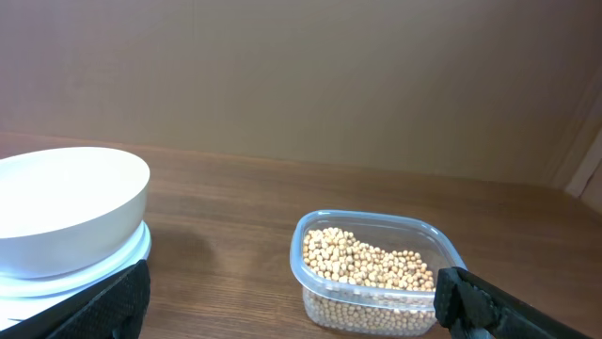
distance from fingertips to the white bowl at (73, 188) = 37.0 cm
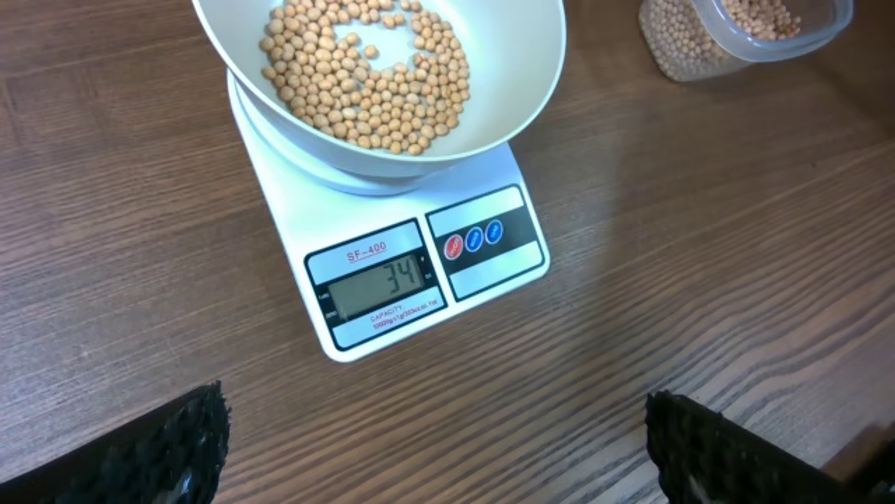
distance from fingertips to the scale at (411, 247) = 17.3 cm
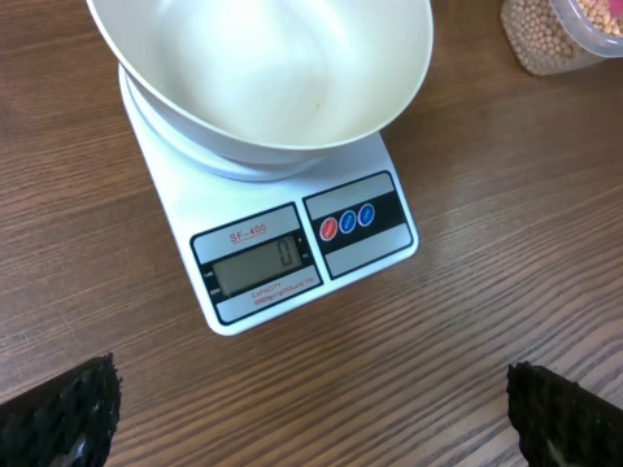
distance from fingertips to the scale at (284, 238) = 16.9 cm
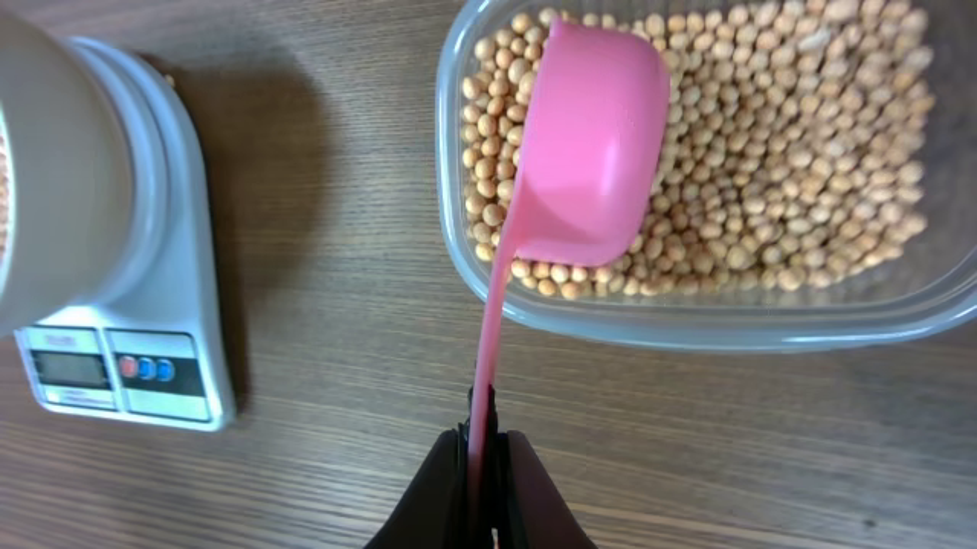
distance from fingertips to the white kitchen scale at (124, 353) = 28.5 cm
